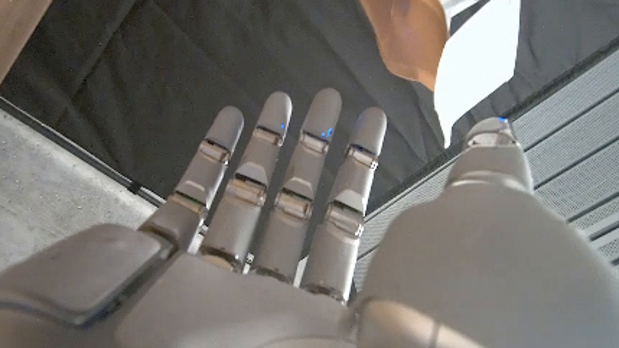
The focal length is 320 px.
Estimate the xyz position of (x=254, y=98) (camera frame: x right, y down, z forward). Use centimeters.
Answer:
(-13.3, -16.3, 77.8)

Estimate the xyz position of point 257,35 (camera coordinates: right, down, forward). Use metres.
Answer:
(-0.113, -0.271, 0.707)

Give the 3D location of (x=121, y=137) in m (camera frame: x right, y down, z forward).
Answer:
(-0.468, -0.081, 0.784)

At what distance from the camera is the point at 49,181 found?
70.7 cm

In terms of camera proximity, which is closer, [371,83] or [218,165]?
[218,165]

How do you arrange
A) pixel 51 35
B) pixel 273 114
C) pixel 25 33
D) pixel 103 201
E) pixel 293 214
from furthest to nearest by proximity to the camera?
1. pixel 103 201
2. pixel 51 35
3. pixel 25 33
4. pixel 273 114
5. pixel 293 214

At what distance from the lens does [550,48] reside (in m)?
0.786

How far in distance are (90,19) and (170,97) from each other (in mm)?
198

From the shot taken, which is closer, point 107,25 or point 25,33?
point 25,33

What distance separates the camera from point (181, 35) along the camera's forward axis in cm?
68.9

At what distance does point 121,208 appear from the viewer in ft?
2.721

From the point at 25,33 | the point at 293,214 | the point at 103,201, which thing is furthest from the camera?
the point at 103,201

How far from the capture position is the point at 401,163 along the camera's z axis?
922 millimetres

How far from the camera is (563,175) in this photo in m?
1.367

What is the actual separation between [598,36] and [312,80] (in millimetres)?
645

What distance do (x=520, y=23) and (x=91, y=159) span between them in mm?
1048

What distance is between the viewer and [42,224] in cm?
64.0

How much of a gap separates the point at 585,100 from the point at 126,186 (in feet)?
5.989

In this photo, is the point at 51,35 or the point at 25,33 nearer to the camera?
the point at 25,33

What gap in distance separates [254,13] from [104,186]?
0.559 metres

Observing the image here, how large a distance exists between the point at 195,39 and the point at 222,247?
0.692 meters

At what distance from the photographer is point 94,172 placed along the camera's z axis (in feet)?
2.647

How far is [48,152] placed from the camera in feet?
2.444
